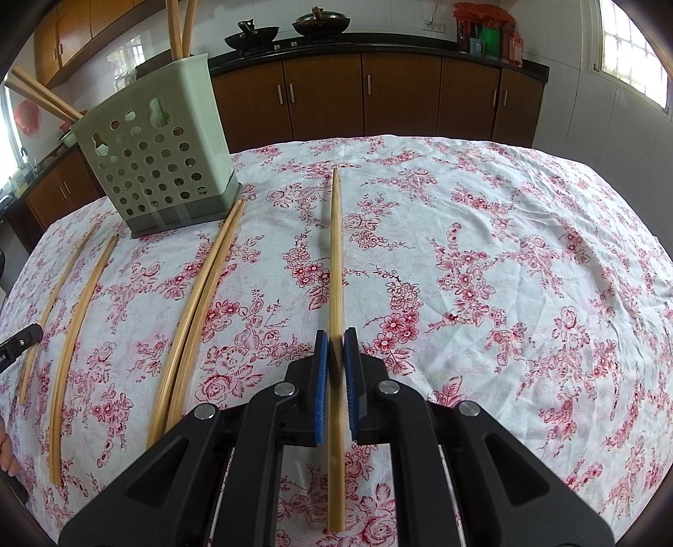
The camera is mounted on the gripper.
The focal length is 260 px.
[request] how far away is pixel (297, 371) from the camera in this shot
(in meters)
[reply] 0.092 meters
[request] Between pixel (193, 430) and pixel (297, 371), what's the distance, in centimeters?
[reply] 4.5 centimeters
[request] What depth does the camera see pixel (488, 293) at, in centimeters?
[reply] 14.0 centimeters
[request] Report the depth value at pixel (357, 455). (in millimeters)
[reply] 92 millimeters
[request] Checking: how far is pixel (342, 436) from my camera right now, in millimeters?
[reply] 98 millimeters
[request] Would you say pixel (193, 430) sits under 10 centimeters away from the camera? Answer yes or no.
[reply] yes
